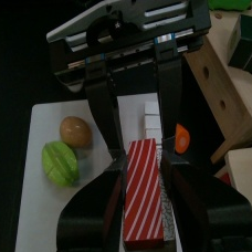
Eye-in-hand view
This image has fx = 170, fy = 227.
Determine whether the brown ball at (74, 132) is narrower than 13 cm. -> yes
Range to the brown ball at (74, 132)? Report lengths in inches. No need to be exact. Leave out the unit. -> 12
